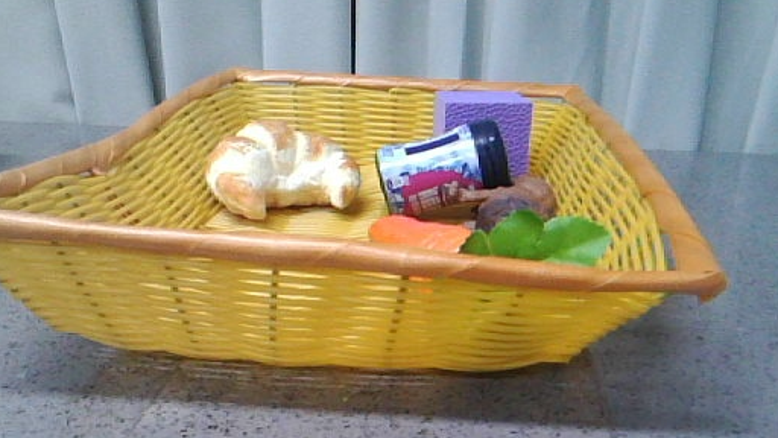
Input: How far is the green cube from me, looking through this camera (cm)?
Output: no green cube visible
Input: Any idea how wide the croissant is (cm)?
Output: 5.7
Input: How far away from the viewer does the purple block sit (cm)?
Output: 49.5
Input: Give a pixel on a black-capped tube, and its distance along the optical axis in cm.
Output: (442, 166), 45.2 centimeters
